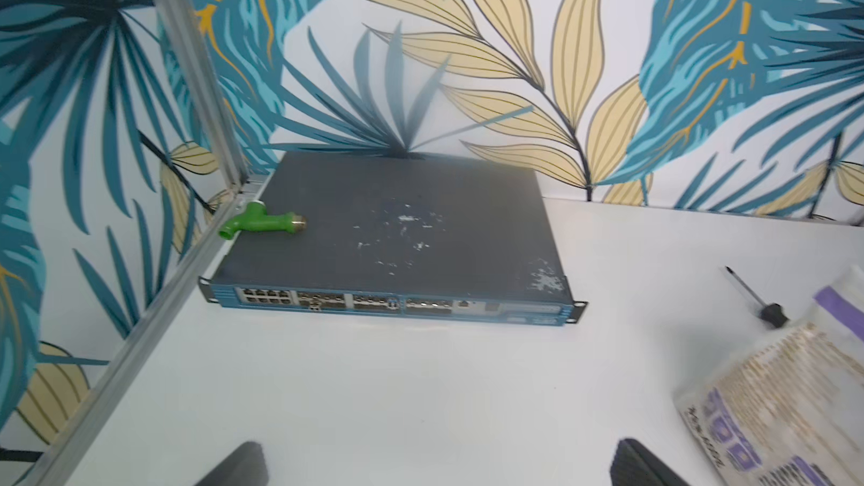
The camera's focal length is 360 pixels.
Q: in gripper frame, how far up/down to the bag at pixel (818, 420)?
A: 5.4 in down
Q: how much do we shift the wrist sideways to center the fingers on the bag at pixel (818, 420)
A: 11.2 in to the right
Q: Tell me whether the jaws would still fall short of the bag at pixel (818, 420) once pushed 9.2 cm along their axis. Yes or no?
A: yes
